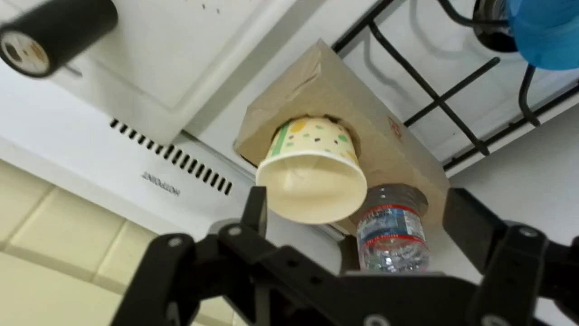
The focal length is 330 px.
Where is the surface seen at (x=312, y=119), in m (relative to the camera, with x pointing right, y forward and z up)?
(0.017, 0.278, 0.038)

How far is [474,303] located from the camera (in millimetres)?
75

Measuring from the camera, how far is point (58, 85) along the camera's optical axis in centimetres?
33.9

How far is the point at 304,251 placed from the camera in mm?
480

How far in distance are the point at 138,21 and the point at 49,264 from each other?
0.24 m

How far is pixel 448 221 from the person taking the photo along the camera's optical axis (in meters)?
0.16

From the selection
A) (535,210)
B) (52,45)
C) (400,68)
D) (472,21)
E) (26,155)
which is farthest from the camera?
(535,210)

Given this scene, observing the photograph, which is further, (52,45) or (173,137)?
(173,137)

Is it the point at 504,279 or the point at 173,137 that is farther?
the point at 173,137

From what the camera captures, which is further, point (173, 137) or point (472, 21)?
point (173, 137)

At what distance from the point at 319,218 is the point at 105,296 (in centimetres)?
22.4

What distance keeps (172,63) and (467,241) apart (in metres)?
0.29

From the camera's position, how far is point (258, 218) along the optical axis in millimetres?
126

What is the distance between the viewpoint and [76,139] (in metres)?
0.34

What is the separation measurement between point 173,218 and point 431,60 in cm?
34.0

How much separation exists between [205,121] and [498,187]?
396 mm

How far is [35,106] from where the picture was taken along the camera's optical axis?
325 mm

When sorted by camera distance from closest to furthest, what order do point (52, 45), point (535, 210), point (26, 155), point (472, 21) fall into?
1. point (52, 45)
2. point (472, 21)
3. point (26, 155)
4. point (535, 210)

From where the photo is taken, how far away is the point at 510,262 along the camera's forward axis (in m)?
0.09

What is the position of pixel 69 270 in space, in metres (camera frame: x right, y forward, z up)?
(-0.218, 0.325, -0.104)

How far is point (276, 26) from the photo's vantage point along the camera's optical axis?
0.33 m

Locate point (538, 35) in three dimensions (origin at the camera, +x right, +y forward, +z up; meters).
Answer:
(0.214, 0.288, 0.112)

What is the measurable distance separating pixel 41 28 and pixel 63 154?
149 mm
